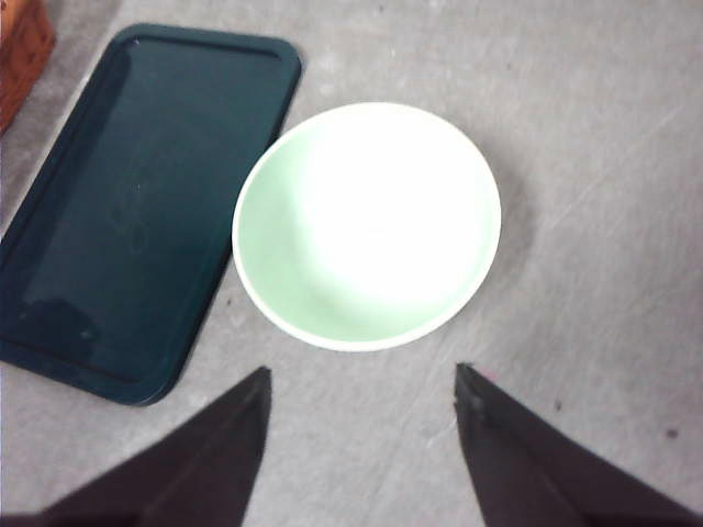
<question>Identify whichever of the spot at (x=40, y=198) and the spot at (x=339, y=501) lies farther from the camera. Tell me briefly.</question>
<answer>The spot at (x=40, y=198), by depth.</answer>
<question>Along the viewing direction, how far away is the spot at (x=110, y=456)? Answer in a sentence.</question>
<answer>I'd say 28.7 cm.</answer>
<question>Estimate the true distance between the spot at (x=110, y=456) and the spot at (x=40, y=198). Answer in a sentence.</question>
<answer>They're about 18.8 cm apart.</answer>
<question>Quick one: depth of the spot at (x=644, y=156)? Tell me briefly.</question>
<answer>Close to 29.4 cm.</answer>
